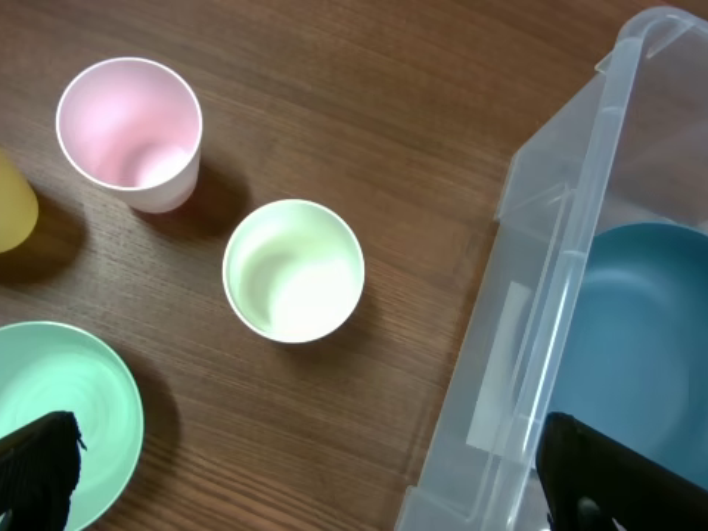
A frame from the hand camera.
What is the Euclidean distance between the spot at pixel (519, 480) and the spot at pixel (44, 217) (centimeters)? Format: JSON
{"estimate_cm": 32.3}

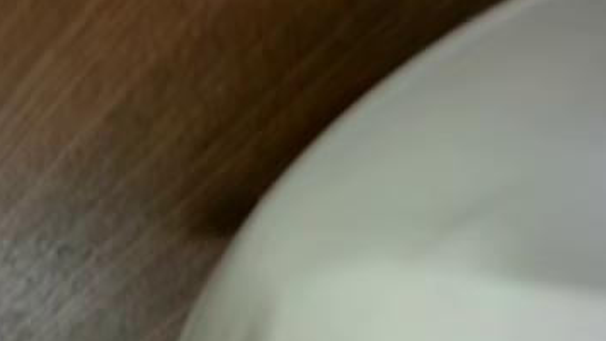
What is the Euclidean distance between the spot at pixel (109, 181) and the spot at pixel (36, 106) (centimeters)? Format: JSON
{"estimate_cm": 2.5}

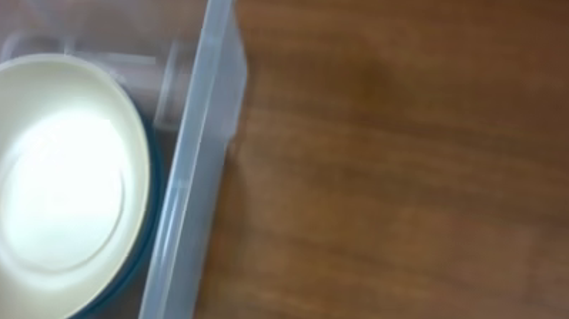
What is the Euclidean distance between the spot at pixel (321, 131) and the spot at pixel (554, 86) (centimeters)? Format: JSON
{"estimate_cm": 17.0}

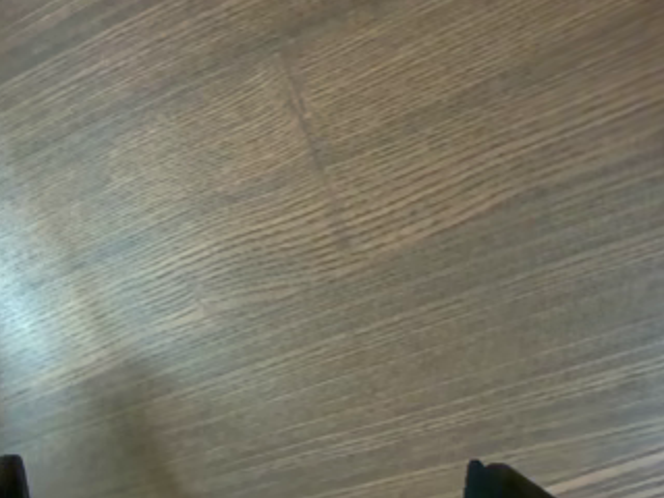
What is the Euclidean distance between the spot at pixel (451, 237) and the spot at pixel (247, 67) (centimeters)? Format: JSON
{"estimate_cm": 11.8}

